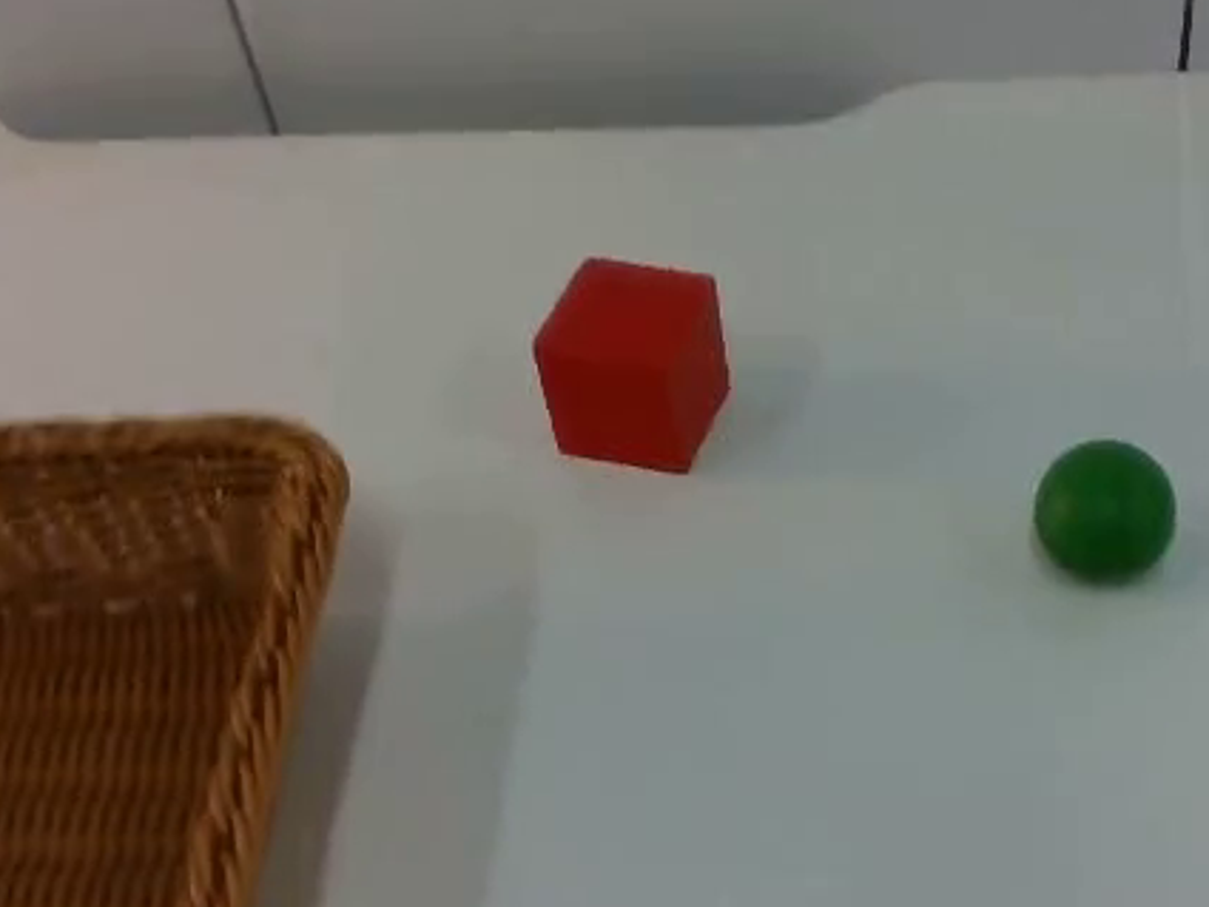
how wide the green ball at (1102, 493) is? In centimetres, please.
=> The green ball at (1102, 493): about 4.2 centimetres.
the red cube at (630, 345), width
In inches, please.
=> I'd estimate 2.6 inches.
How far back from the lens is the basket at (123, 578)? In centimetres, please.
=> Approximately 54.8 centimetres.
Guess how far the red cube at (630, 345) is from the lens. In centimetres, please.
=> That's 56.0 centimetres.
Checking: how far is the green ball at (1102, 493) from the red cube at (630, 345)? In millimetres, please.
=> Close to 160 millimetres.
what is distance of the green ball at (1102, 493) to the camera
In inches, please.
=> 20.4 inches from the camera.
